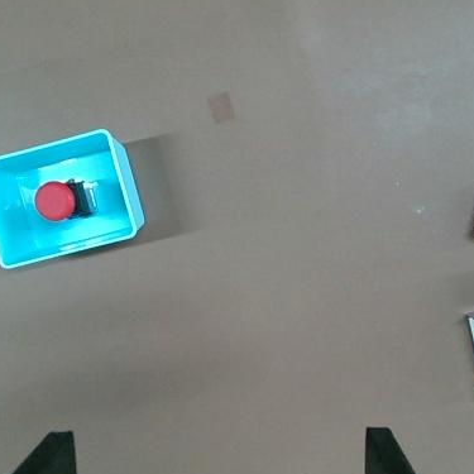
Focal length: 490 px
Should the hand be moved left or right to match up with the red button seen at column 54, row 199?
Going by the photo, left.
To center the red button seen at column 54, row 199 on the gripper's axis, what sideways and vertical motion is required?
It's 18.2cm left and 9.0cm up in the gripper's frame.
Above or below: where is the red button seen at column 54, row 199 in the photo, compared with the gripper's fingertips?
In the photo, the red button seen at column 54, row 199 is above the gripper's fingertips.
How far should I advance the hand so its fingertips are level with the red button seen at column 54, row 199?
About 31.5cm.
